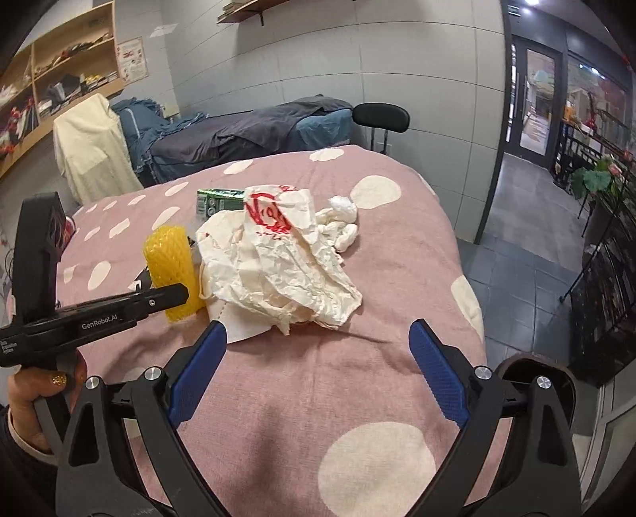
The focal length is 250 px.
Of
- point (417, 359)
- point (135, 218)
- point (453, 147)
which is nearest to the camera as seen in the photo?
point (417, 359)

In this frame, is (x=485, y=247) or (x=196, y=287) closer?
(x=196, y=287)

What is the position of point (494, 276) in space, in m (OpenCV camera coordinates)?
(0.932, 0.100, 1.059)

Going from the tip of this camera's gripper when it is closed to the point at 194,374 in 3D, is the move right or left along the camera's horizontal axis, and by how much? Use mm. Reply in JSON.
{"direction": "left", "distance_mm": 48}

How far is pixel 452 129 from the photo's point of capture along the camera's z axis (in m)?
0.956

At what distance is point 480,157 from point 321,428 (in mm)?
1295

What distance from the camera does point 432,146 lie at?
3.553 feet

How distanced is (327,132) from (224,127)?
0.457 m

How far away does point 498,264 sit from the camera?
43.99 inches

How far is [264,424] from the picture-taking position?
0.127 m

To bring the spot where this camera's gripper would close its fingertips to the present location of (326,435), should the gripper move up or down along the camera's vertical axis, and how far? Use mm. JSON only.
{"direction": "down", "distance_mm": 68}

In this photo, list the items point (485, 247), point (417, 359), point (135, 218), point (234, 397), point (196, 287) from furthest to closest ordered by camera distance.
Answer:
point (485, 247) > point (135, 218) > point (196, 287) > point (234, 397) > point (417, 359)

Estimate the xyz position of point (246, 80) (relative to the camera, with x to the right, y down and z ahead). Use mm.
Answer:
(-566, -1371, 1467)

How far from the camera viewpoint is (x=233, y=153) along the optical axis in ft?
2.958

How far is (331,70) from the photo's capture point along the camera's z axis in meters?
1.106

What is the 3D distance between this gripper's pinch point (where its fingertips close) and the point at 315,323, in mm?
67

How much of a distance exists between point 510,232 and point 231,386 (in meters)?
2.083

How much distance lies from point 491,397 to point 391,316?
0.126 metres

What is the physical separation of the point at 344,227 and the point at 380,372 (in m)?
0.177

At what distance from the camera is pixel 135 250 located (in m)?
0.353

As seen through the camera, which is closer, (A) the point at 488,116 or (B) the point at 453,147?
(A) the point at 488,116

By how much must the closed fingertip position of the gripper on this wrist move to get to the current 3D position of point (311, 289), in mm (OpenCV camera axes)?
(-7, -13, 47)

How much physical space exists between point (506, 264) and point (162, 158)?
2.377 metres

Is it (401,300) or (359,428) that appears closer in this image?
(359,428)

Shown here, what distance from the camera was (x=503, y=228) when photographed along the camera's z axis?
1.538 m

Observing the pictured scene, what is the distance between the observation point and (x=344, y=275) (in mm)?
202

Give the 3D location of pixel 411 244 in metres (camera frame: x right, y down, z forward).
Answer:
(0.095, -0.014, 0.241)
